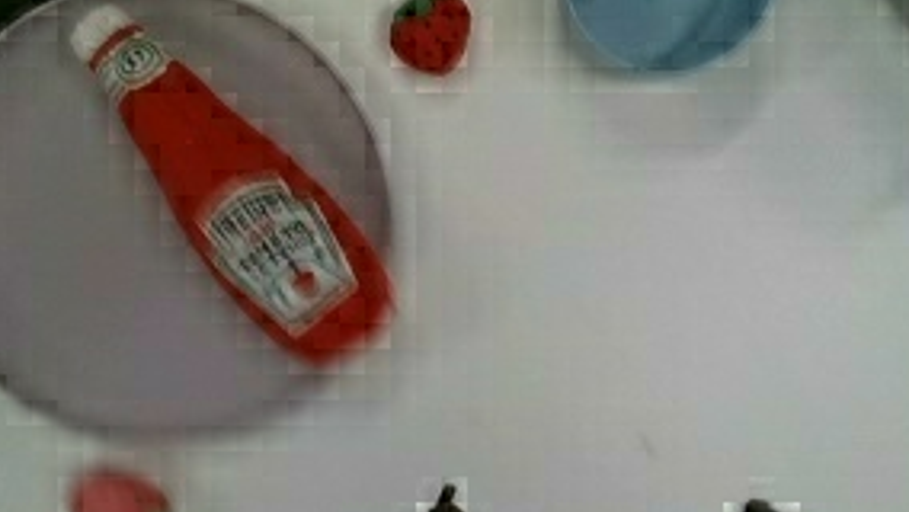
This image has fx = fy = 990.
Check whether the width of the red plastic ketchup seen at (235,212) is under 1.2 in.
No.
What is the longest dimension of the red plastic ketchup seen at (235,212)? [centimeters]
21.2 cm.
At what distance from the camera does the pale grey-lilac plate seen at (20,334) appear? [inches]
20.8 in.
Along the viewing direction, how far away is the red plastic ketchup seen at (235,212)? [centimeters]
49.5 cm.
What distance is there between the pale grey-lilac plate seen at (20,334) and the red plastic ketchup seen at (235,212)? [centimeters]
13.9 cm.
